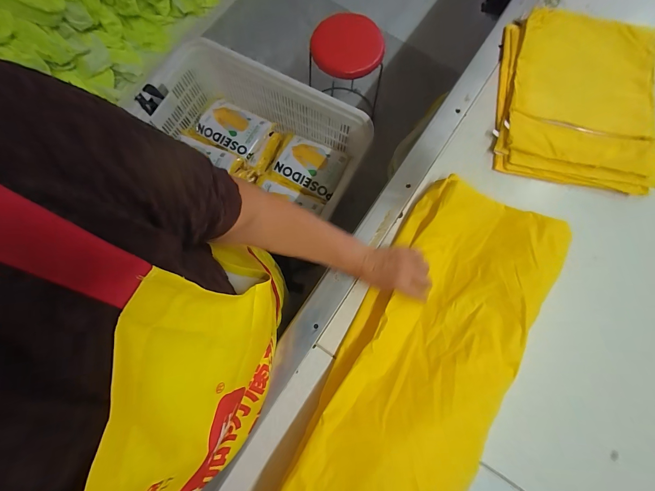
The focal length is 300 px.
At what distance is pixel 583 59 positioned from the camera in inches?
23.19

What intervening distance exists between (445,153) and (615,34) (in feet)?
1.435

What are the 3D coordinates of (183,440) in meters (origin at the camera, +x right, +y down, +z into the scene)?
(-0.099, 0.134, 0.205)

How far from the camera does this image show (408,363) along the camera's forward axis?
453mm

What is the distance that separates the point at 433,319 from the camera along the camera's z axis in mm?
476

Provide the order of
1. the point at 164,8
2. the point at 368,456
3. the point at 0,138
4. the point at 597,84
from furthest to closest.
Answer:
the point at 164,8, the point at 597,84, the point at 368,456, the point at 0,138

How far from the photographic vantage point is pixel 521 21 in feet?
2.065

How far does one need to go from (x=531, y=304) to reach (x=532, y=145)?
0.969 feet

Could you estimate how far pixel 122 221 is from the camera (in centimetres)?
15.9

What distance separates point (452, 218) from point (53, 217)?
493 mm

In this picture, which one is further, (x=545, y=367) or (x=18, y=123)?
(x=545, y=367)

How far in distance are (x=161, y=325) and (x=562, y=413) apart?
62.6 cm

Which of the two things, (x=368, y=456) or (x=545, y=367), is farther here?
(x=545, y=367)

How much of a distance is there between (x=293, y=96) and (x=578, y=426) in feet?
3.929

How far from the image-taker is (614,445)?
46.6 cm

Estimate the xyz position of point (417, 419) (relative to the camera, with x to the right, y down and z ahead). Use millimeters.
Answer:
(122, 238, 407)

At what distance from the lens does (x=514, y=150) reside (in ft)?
1.791

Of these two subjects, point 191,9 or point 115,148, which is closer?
point 115,148

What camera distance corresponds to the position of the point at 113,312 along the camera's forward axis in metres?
0.162

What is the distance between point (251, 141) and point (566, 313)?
1199 millimetres

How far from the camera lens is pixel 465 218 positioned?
1.630 feet

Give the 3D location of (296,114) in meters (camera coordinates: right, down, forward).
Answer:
(-0.126, -0.530, 1.206)

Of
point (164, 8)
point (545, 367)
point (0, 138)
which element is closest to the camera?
point (0, 138)
